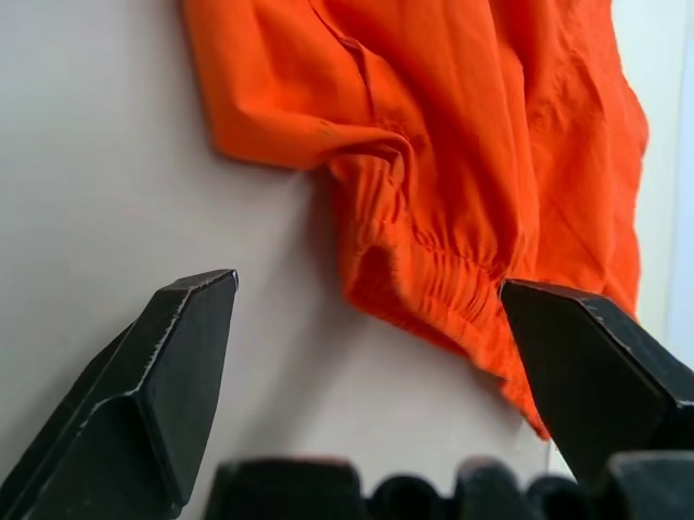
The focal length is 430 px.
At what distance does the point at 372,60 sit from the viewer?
114mm

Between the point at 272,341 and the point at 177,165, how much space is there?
5.2 centimetres

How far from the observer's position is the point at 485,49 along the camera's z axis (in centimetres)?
11.9

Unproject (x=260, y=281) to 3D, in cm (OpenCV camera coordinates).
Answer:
(-2.2, 0.6, 11.6)

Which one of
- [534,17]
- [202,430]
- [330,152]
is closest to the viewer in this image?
[202,430]

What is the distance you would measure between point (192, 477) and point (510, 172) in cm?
11.2

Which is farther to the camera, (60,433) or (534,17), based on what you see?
(534,17)

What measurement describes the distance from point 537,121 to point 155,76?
15.7 centimetres

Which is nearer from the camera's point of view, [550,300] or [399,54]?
[550,300]

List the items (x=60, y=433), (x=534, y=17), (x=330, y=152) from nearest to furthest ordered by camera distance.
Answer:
(x=60, y=433) → (x=330, y=152) → (x=534, y=17)

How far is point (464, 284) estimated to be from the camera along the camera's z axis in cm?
13.1

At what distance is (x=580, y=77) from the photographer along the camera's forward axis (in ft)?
0.616

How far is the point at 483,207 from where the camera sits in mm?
130

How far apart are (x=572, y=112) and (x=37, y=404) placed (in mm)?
218

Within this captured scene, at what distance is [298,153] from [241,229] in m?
0.025

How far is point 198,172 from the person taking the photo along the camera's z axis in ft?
0.348

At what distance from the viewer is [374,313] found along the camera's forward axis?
126mm

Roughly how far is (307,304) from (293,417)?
3.3 centimetres

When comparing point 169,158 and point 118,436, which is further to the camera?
point 169,158

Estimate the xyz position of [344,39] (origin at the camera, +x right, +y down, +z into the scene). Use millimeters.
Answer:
(1, -57, 111)

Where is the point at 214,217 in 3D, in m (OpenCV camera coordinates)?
(-0.032, -0.010, 0.108)

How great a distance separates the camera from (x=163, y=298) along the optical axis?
73 millimetres

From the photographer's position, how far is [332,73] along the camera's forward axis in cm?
10.7
